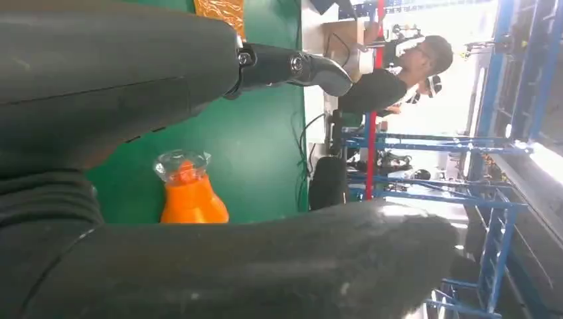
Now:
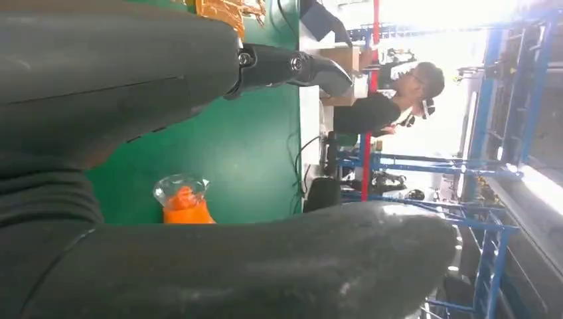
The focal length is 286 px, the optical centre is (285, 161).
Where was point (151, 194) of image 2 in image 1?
[151, 169]
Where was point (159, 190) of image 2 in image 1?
[159, 165]
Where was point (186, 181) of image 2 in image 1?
[187, 155]
